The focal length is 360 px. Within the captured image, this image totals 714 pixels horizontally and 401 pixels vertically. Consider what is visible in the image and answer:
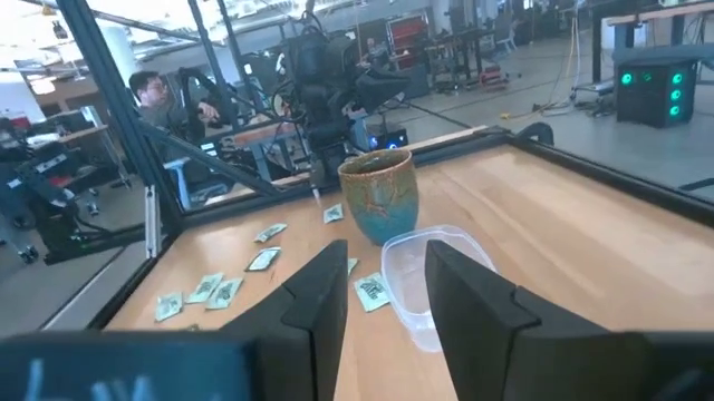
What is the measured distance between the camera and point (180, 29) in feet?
8.666

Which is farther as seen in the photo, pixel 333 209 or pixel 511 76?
pixel 511 76

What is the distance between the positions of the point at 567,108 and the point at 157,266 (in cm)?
436.5

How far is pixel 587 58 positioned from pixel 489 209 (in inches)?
174.07

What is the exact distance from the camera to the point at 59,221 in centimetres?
68.6

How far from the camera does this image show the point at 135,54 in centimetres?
275.6

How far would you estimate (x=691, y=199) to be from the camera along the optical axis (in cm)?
39.8

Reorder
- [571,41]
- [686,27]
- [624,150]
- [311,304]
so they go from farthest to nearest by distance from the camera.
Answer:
[571,41] > [686,27] > [624,150] > [311,304]

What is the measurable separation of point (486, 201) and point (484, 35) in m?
4.507

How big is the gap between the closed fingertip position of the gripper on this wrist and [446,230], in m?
0.311

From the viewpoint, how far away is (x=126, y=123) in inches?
26.04

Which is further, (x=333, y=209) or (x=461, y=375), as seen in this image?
(x=333, y=209)

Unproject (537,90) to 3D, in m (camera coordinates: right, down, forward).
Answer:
(2.005, -1.224, 4.009)

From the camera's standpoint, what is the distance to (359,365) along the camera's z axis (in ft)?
1.024

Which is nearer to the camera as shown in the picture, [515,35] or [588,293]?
[588,293]

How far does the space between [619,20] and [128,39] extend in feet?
13.240

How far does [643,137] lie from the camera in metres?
2.859

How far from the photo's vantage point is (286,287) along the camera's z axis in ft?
0.235

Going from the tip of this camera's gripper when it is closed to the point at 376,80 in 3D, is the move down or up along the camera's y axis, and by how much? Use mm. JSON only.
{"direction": "up", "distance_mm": 215}

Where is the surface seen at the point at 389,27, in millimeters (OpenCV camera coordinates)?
(376, -2020, 4197)

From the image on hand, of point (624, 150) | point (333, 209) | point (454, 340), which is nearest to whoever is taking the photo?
point (454, 340)

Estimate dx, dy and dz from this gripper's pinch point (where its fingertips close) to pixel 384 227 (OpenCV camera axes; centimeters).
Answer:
(2.4, 1.7, 35.4)

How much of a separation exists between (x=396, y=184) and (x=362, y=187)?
0.139 ft

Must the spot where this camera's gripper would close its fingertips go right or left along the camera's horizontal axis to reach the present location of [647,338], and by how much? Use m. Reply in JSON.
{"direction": "right", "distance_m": 0.019}

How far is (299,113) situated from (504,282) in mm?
637

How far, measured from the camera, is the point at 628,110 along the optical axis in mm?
3205

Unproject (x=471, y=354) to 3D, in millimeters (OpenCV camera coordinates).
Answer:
(24, 33, 77)
